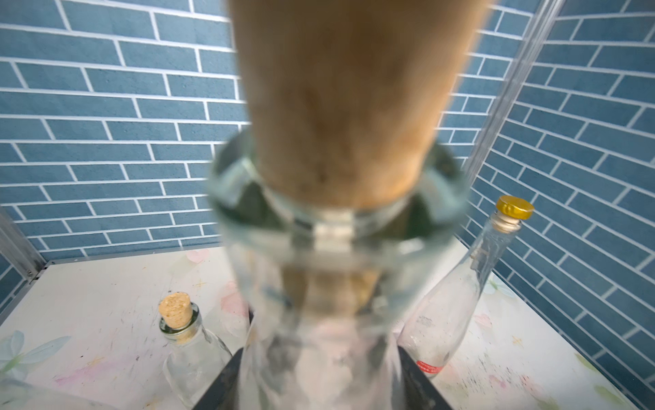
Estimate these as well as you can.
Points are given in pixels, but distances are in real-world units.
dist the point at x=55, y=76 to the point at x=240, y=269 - 58.4 cm
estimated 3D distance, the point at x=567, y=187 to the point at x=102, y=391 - 96.1 cm
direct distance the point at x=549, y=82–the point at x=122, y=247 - 110.4 cm
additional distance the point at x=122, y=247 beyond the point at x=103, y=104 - 16.9 cm
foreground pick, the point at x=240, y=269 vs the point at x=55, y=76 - the point at x=240, y=269
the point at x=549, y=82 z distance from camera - 52.7 cm
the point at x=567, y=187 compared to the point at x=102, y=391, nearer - the point at x=102, y=391
